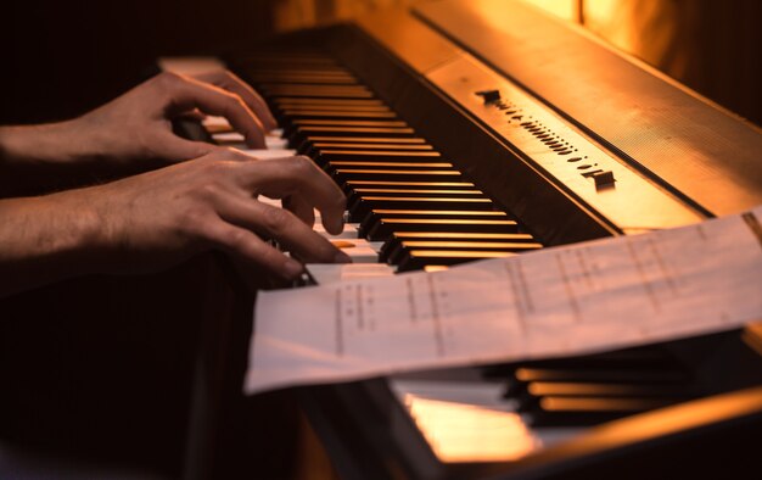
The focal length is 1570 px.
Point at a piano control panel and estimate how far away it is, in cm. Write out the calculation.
Pixel: (560, 148)
Opposite edges: (436, 67), (677, 225)
Apparent size = sqrt((677 - 436)**2 + (225 - 67)**2) = 288 px
Actual size ~ 21.5 cm
Depth = focal length * actual size / apparent size = 1570 * 21.5 / 288 = 117.2 cm
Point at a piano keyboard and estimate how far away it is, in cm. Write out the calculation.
Pixel: (440, 236)
Opposite edges: (261, 54), (578, 430)
Apparent size = sqrt((578 - 261)**2 + (430 - 54)**2) = 492 px
Actual size ~ 34.1 cm
Depth = focal length * actual size / apparent size = 1570 * 34.1 / 492 = 108.8 cm
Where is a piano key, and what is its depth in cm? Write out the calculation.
Pixel: (606, 389)
Opposite edges: (526, 388), (690, 391)
Apparent size = sqrt((690 - 526)**2 + (391 - 388)**2) = 164 px
Actual size ~ 9.3 cm
Depth = focal length * actual size / apparent size = 1570 * 9.3 / 164 = 89.0 cm
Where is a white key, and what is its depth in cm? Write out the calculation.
Pixel: (346, 271)
Opposite edges: (308, 272), (393, 269)
Apparent size = sqrt((393 - 308)**2 + (272 - 269)**2) = 85 px
Actual size ~ 5.6 cm
Depth = focal length * actual size / apparent size = 1570 * 5.6 / 85 = 103.4 cm
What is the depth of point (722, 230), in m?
0.931
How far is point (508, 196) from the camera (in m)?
1.139
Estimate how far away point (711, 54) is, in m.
1.427
